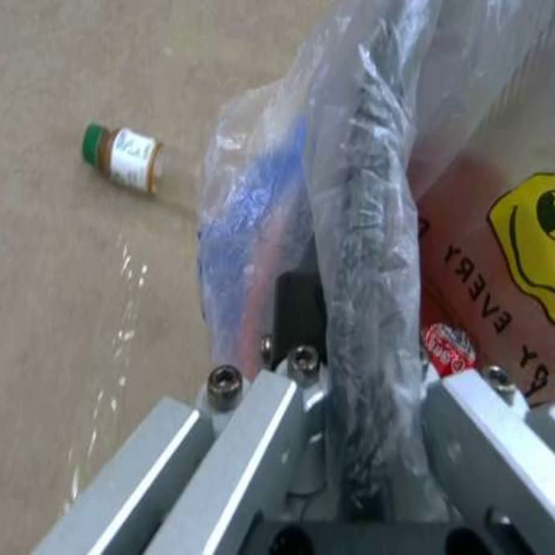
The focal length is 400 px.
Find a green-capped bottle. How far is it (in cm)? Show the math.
Pixel: (122, 154)
Edges: (82, 143), (161, 169)
Span in the image = sqrt((161 - 82)^2 + (169 - 143)^2) = 83 px
Real span ≈ 9.8 cm
Distance from the camera = focal length * real span / span in the image = 400 * 9.8 / 83 = 47.2 cm
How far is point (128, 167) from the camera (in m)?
0.48
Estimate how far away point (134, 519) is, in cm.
6.8
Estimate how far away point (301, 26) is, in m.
0.70
